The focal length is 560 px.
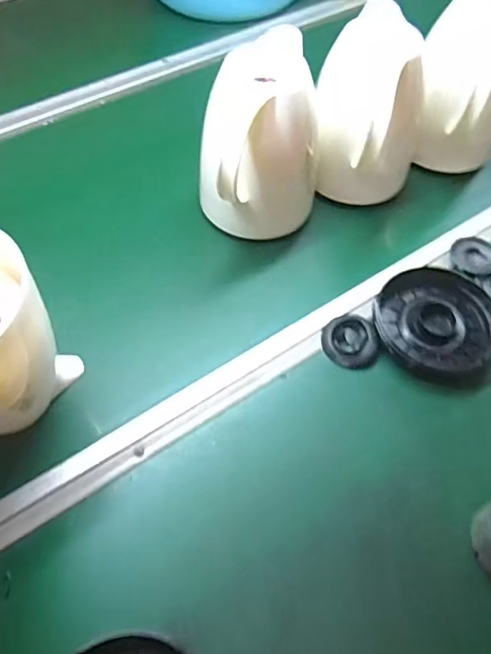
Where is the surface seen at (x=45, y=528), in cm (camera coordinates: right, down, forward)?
(-18.3, 18.4, 51.8)

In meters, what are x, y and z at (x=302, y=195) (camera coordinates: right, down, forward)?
(0.070, -0.162, 0.689)

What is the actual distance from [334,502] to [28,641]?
0.945 ft

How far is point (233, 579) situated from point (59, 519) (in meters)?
0.169

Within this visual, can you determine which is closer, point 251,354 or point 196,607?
point 196,607

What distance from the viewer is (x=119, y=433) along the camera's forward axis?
568 millimetres

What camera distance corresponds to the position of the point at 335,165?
2.290ft

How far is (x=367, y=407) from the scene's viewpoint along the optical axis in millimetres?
592

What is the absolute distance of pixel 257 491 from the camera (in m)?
0.538

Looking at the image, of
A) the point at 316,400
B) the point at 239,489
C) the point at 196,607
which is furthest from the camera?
the point at 316,400

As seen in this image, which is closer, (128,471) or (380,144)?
(128,471)

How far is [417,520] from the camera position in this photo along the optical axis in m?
0.530

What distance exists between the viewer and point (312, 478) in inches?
21.44

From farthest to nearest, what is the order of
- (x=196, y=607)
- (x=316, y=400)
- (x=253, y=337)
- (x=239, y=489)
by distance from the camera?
(x=253, y=337) > (x=316, y=400) > (x=239, y=489) > (x=196, y=607)

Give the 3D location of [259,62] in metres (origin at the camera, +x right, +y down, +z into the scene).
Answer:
(0.015, -0.288, 0.606)

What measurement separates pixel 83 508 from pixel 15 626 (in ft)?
0.349

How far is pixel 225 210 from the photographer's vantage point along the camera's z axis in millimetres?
676

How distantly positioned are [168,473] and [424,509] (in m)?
0.245

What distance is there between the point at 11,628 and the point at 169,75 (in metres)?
0.765

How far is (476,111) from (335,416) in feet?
1.316

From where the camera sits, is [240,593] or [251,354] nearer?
[240,593]

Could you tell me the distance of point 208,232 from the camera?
71.8 cm

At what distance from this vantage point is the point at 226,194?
0.611 m
